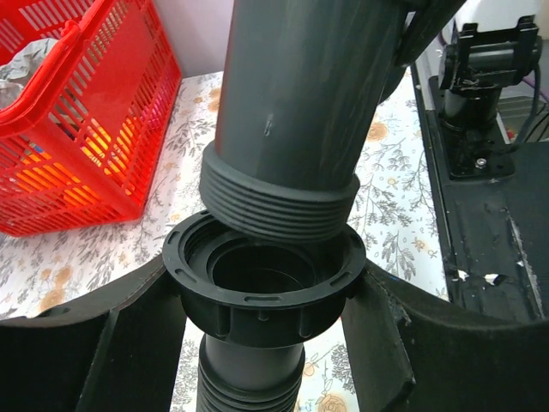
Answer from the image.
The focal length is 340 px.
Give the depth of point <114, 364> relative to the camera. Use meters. 0.073 m
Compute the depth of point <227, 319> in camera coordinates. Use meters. 0.097 m
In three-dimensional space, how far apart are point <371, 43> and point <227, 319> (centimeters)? 8.5 cm
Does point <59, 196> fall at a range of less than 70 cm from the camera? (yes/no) yes
